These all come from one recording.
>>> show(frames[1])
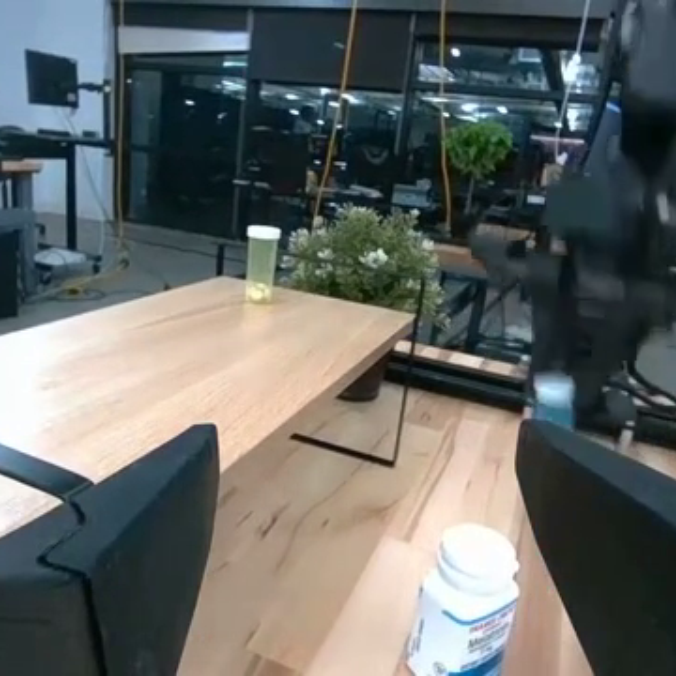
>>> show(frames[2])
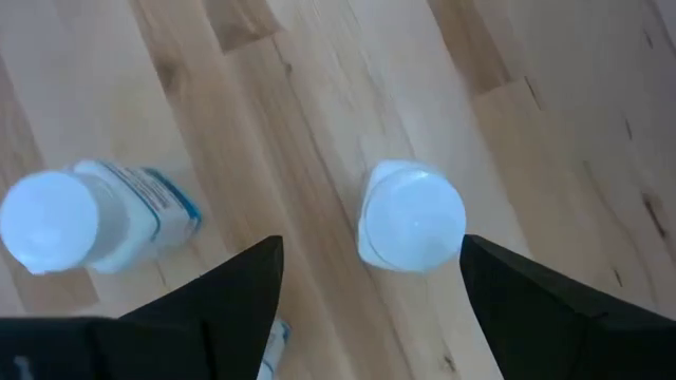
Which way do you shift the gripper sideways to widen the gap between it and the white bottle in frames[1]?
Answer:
left
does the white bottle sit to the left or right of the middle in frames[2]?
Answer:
left
